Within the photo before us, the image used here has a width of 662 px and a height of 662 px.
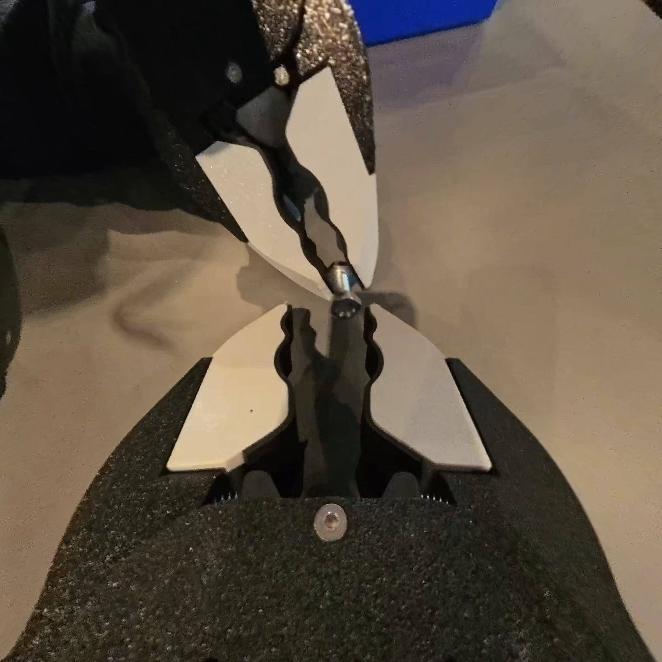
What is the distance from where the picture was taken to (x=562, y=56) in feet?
0.788

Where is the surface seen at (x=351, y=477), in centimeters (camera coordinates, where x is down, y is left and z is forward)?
(7.1, -1.0, 13.5)

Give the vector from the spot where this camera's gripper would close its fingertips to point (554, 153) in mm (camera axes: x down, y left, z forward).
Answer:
(-120, -164, 62)

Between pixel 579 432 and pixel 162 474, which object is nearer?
pixel 162 474

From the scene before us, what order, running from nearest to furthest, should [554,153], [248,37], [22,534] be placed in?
[248,37], [22,534], [554,153]

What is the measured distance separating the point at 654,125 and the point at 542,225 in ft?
0.465

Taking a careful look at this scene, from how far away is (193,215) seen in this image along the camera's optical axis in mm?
186

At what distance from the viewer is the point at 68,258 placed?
0.574ft

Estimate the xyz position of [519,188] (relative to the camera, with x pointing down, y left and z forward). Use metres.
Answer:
(-0.100, -0.131, 0.194)

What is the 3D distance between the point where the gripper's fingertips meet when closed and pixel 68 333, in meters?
0.152

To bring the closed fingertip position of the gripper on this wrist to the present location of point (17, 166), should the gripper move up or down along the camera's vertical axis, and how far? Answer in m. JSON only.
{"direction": "up", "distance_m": 0.099}

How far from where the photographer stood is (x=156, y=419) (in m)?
0.071

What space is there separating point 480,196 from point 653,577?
8.51 inches

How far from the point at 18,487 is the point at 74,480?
26 mm

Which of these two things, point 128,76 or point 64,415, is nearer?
point 128,76

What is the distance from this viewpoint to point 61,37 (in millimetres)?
140

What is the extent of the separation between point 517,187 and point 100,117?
27.0cm

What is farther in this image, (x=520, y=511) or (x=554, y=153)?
(x=554, y=153)

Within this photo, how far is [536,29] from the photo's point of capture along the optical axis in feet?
0.828

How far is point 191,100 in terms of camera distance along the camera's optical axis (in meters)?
0.109

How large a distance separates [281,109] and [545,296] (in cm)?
17.7

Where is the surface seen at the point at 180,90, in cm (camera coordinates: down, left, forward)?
(-9.3, 5.8, 10.8)

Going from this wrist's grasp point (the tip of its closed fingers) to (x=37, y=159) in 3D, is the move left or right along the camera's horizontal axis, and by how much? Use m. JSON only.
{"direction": "left", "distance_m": 0.190}

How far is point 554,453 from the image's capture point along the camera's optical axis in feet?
0.455

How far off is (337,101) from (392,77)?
179 mm

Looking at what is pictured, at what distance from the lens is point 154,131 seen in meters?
0.117

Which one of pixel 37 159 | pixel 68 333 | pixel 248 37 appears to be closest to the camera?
pixel 248 37
